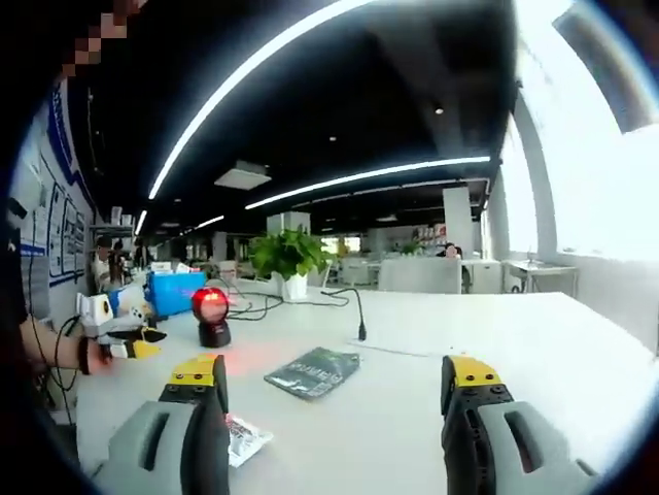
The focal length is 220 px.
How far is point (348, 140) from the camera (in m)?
3.130
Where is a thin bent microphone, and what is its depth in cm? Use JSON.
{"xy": [361, 331], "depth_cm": 47.4}
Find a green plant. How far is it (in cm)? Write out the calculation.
Pixel: (288, 259)
Endpoints: (251, 262), (323, 246)
Span in pixels = √((323 - 251)² + (262 - 246)²) = 74 px
Physical span ≈ 31.7 cm
Depth = focal length × physical span / span in pixels = 220 × 31.7 / 74 = 94.2 cm
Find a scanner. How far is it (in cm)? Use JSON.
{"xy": [211, 317], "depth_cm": 41.2}
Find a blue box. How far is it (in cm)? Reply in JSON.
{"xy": [175, 293], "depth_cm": 60.3}
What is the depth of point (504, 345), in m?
0.330
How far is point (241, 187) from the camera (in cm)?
422.4
